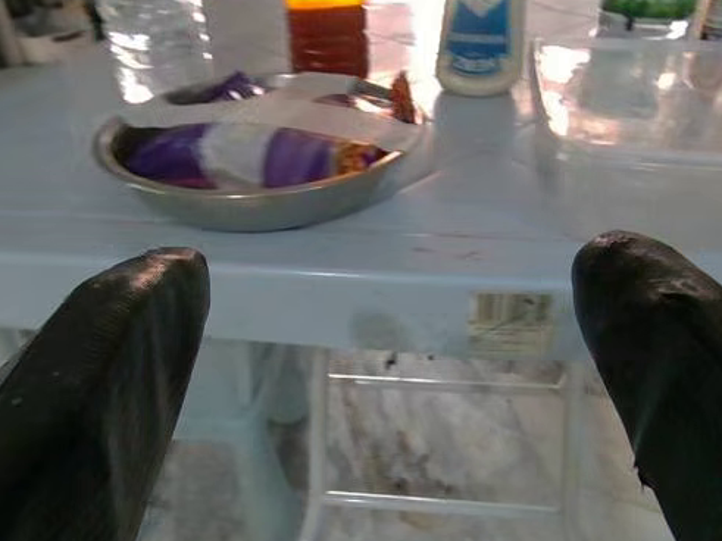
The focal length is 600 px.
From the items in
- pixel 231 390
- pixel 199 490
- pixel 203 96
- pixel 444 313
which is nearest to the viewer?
pixel 444 313

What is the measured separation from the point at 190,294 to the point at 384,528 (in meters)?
0.929

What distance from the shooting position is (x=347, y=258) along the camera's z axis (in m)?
0.248

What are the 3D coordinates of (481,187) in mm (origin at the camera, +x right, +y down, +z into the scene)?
(60, -41, 296)

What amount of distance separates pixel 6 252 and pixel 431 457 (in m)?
0.873

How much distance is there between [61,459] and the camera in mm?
56

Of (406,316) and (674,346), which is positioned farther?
(406,316)

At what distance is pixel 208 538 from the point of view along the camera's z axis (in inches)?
36.36

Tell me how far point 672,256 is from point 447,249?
0.543ft

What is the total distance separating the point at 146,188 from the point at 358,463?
0.858 meters

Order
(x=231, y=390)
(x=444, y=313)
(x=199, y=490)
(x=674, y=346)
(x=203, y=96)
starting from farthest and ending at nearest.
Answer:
(x=199, y=490), (x=231, y=390), (x=203, y=96), (x=444, y=313), (x=674, y=346)

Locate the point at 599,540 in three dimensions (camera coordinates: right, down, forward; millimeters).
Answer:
(353, 399, 905)

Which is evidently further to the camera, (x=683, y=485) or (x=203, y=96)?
(x=203, y=96)

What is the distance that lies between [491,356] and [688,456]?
0.578ft

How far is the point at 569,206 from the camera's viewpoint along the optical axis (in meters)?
0.252

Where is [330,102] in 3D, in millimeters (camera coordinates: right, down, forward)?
(-16, -87, 308)

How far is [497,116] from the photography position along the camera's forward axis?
0.369 m

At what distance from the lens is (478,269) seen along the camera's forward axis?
238mm

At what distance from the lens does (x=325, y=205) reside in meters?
0.255

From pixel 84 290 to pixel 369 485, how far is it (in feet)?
3.195

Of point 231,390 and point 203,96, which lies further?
point 231,390

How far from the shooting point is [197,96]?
0.343 meters

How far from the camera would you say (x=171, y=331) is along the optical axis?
0.274ft
